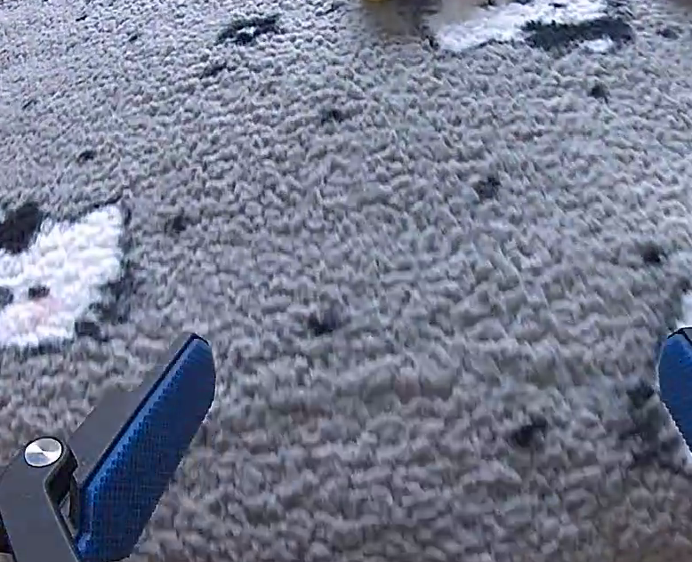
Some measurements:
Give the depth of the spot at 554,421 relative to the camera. Around 5.2 inches.
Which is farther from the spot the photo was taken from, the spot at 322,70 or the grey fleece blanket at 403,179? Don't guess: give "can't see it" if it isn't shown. The spot at 322,70.
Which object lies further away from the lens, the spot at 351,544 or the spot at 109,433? The spot at 351,544.
